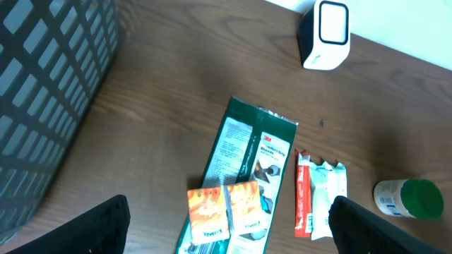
I need to line up with the green packet @ (248, 157). How far sideways? Use millimetres.
37 millimetres to the right
Give the sideways, vertical and forward/back distances from the fingertips to the red packet @ (304, 222). Use millimetres.
132 millimetres to the right; 250 millimetres down; 212 millimetres forward
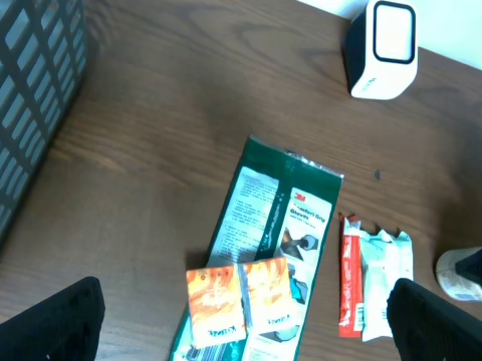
I need to line up with the red packet @ (351, 310). How far sideways? Use millimetres.
132 millimetres to the right
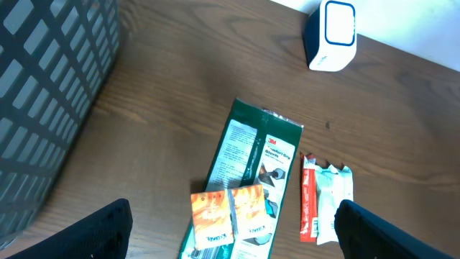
I need to line up with the green packet @ (253, 160). How far sideways? Use millimetres.
36 millimetres to the right
